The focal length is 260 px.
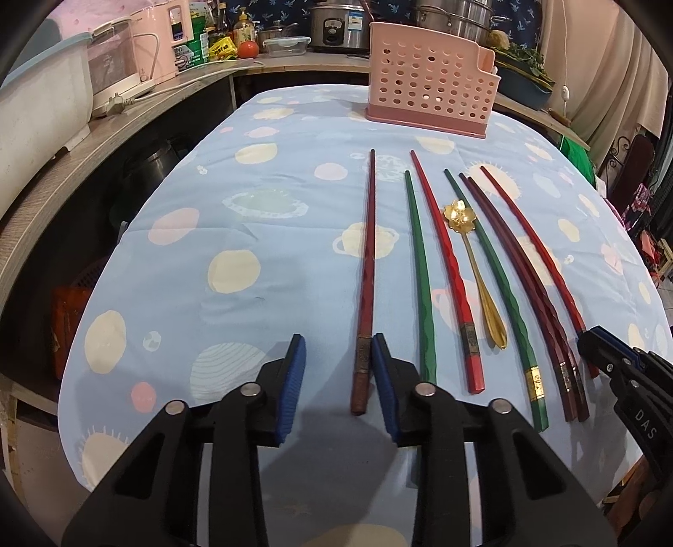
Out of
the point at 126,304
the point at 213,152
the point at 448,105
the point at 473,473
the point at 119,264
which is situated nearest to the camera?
the point at 473,473

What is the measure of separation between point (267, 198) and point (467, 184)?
0.185 metres

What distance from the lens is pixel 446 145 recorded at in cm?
26.5

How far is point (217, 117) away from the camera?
53.0 centimetres

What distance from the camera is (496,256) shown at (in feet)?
0.535

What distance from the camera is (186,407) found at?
62 millimetres

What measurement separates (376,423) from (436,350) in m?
0.050

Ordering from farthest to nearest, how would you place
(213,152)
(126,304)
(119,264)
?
(213,152)
(119,264)
(126,304)

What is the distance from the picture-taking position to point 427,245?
17.0 cm

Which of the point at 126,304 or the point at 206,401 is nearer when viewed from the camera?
the point at 206,401

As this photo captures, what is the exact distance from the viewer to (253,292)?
0.145 metres

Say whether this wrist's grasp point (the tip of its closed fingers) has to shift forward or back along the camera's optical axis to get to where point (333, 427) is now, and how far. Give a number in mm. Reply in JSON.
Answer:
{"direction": "back", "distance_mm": 27}

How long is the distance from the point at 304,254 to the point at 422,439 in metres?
0.126

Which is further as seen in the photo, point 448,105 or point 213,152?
point 448,105

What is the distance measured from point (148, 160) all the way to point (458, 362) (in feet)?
1.914

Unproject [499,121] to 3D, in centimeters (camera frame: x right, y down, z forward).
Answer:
(33.9, -31.7, 39.3)

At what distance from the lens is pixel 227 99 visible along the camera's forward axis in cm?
50.7

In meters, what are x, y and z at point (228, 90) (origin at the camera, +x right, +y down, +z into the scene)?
(-0.273, -0.458, 0.489)

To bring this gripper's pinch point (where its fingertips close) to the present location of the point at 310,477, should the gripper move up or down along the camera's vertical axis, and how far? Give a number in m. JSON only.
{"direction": "down", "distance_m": 0.056}

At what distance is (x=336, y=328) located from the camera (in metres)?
0.133

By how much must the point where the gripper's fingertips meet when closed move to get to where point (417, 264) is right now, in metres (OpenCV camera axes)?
(0.051, -0.040, 0.029)

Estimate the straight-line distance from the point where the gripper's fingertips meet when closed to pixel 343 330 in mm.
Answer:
7

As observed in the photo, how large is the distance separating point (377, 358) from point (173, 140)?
0.612 m

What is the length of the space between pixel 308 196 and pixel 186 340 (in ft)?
0.454

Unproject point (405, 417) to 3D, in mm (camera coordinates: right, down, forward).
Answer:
(21, 43, 67)

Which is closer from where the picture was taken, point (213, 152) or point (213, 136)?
point (213, 152)

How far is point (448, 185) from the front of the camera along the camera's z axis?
21.6 cm
